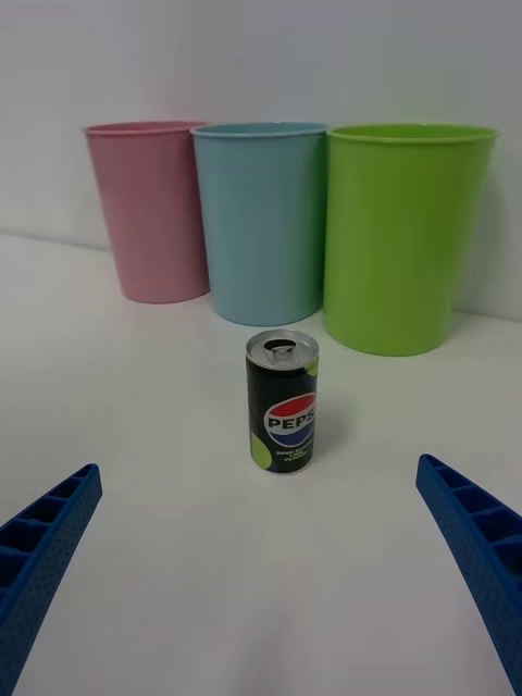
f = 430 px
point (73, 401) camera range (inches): 17
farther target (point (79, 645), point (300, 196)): point (300, 196)
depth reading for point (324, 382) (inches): 17
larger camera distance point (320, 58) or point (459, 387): point (320, 58)
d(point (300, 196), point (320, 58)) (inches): 7
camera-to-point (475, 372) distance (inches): 18
